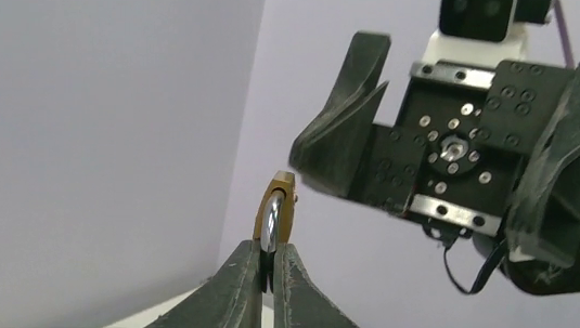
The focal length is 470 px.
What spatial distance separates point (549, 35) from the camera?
2.469ft

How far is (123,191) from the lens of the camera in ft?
2.532

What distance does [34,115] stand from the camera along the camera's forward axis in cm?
61.0

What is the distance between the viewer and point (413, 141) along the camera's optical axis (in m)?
0.273

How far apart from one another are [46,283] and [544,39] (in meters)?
0.857

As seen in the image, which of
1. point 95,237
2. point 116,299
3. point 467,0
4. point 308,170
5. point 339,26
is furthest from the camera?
point 339,26

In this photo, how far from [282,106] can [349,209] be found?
0.815ft

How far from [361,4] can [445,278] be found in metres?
0.510

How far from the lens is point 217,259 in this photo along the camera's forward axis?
105.9 centimetres

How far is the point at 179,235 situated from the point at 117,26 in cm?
41.3

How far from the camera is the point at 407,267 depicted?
0.837 m

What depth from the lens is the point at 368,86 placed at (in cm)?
27.1

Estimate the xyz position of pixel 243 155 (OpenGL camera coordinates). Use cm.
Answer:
(-10.0, 1.7, -101.2)

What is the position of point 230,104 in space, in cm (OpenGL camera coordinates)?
(-12.0, 11.8, -95.7)

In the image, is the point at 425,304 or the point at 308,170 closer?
the point at 308,170

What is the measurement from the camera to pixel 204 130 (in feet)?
2.975

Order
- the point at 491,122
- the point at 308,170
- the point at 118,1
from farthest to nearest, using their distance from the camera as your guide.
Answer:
1. the point at 118,1
2. the point at 491,122
3. the point at 308,170

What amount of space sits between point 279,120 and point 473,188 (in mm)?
716

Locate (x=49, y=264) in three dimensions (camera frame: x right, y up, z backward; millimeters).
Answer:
(-357, -150, -682)

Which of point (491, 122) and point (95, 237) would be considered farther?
point (95, 237)

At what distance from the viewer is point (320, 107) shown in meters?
0.917

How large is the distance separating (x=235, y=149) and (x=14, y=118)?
1.579 ft

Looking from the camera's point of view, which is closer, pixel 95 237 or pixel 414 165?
pixel 414 165
